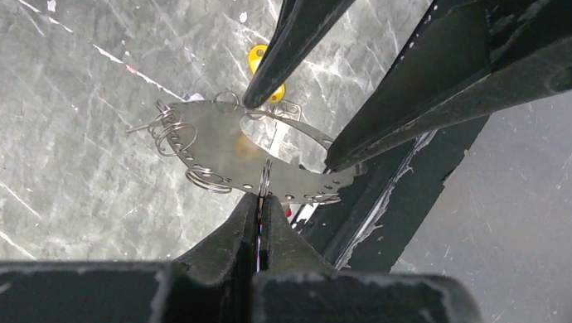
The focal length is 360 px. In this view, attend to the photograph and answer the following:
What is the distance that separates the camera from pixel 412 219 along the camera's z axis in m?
0.362

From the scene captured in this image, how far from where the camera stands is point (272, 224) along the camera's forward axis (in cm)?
10.6

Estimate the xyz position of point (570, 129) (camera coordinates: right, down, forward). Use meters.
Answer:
(0.308, -0.035, 0.390)

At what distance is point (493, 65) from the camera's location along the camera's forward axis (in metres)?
0.092

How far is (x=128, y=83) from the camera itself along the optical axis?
28.0 centimetres

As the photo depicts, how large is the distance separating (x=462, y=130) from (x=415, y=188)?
0.073 metres

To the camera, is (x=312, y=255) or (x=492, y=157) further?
(x=492, y=157)

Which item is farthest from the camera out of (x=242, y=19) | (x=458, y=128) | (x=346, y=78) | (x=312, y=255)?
(x=458, y=128)

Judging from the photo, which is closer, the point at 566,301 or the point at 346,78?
the point at 346,78

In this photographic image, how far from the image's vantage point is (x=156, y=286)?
0.033 m

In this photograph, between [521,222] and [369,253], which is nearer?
[369,253]

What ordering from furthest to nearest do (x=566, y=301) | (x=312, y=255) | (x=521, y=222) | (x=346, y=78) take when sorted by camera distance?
(x=566, y=301) → (x=521, y=222) → (x=346, y=78) → (x=312, y=255)

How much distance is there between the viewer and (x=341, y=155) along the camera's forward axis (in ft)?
0.432

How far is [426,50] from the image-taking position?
0.122m

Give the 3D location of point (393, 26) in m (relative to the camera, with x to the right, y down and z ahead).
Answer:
(0.097, -0.122, 0.323)

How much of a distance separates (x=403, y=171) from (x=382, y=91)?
232 millimetres

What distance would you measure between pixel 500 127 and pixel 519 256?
155 millimetres

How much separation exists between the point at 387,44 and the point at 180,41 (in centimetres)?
18.2

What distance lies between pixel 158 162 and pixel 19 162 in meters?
0.105

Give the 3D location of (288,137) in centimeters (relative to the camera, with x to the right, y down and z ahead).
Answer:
(0.2, -2.1, 32.0)

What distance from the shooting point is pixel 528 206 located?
0.398m

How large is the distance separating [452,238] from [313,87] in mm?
220

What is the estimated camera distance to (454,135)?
1.163ft
